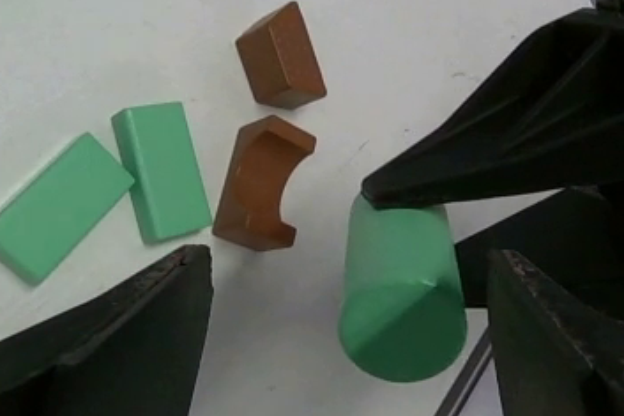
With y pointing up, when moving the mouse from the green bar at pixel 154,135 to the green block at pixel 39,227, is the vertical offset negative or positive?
negative
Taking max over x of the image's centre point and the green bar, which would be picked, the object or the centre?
the centre
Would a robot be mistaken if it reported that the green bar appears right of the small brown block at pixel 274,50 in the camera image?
yes
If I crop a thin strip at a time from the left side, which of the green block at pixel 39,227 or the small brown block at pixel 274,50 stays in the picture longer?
the small brown block
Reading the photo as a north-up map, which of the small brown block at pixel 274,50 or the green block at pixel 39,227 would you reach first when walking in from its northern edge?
the small brown block
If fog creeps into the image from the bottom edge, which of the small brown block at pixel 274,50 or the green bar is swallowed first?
the green bar
